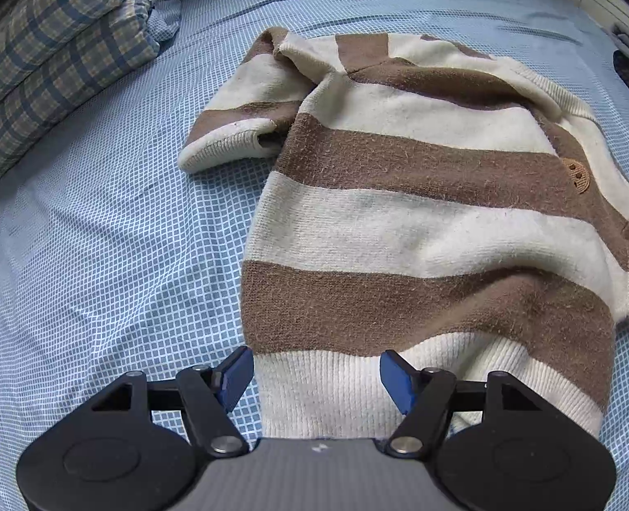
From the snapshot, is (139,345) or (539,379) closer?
(539,379)

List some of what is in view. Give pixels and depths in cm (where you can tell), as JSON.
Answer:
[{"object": "cream-and-brown striped knitted sweater", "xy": [422, 218], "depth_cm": 24.6}, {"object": "blue-tan plaid pillow", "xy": [52, 63]}, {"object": "blue checked bedsheet", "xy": [113, 244], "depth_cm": 30.6}]

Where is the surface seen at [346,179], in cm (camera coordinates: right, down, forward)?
(2.9, -6.9, 27.1)

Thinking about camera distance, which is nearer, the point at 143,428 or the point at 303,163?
the point at 143,428

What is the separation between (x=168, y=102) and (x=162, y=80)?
0.232ft

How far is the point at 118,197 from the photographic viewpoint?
33.2 cm

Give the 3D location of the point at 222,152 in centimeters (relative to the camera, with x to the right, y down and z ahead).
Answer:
(-9.2, -10.4, 28.7)

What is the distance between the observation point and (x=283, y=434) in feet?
0.671

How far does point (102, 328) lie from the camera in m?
0.275

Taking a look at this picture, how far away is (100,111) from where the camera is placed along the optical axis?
42.1cm

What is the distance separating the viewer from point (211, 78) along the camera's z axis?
15.04 inches

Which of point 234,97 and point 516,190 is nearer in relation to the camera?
point 516,190

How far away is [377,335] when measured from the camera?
8.63 inches

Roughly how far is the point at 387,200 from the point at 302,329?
12.7cm

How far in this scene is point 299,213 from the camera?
0.263 metres

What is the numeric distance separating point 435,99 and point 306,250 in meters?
0.227

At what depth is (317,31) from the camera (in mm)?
393

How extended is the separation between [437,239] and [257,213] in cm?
15.1
